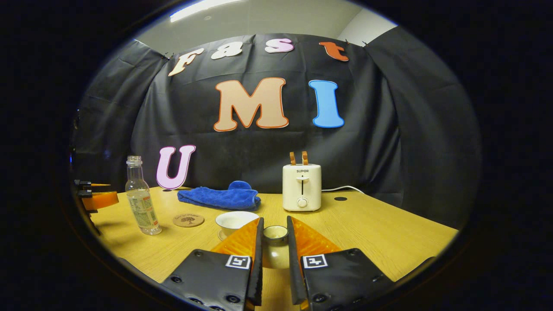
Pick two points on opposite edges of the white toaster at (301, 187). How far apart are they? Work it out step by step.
Actual size ≈ 12.4 cm
Opposite edges: (282, 187), (321, 187)
Apparent size = 321 - 282 = 39 px
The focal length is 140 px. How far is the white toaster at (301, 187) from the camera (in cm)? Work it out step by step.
Distance from the camera = focal length × actual size / apparent size = 140 × 12.4 / 39 = 44.5 cm
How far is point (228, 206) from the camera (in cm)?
41.6
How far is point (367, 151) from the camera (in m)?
0.603
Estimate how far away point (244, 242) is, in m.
0.089
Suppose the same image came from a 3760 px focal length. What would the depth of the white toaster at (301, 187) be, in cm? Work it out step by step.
Distance from the camera = focal length × actual size / apparent size = 3760 × 12.4 / 39 = 1195.5 cm
